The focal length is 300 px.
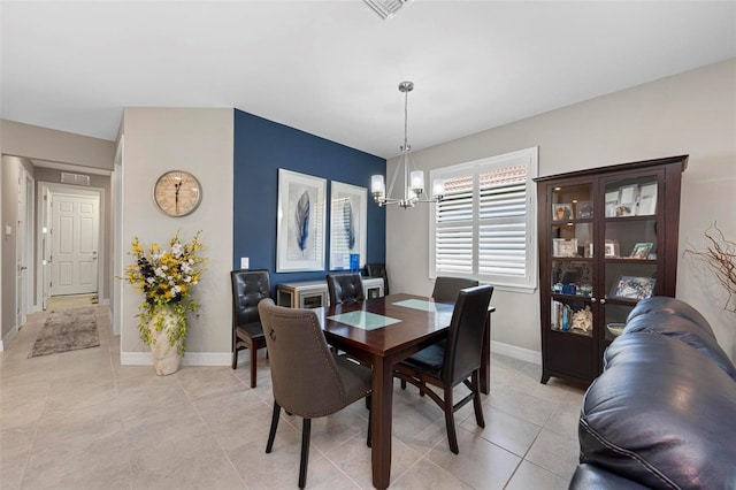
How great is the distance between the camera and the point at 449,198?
4023 millimetres

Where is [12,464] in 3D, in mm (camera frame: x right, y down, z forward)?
(-2050, 1262, 1708)

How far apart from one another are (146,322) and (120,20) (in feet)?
8.15

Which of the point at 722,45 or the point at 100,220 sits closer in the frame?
the point at 722,45

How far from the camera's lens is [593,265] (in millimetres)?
2562

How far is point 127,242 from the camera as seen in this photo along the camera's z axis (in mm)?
3072

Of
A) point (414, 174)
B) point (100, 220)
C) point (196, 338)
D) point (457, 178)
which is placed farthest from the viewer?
point (100, 220)

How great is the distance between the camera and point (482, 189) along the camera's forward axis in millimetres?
3684

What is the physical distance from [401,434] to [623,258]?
2.25m

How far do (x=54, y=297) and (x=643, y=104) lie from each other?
10144 millimetres

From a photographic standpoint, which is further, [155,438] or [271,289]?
[271,289]

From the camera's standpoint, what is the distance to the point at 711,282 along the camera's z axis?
2305 mm

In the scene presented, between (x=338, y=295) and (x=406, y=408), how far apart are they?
1179mm

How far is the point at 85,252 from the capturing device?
6.78 metres

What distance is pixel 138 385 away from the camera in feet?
8.76

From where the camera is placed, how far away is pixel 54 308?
539 centimetres

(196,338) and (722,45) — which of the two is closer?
(722,45)

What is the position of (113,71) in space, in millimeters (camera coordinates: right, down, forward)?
(-2171, -1475, 2527)

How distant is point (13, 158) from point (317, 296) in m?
4.20

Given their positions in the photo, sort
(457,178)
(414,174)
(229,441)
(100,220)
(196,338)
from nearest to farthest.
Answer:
1. (229,441)
2. (414,174)
3. (196,338)
4. (457,178)
5. (100,220)

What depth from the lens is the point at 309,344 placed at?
1.49 meters

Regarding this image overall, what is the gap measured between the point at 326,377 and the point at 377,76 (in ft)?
7.79

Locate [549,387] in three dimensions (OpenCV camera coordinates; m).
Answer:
(1.66, 1.30, 2.72)
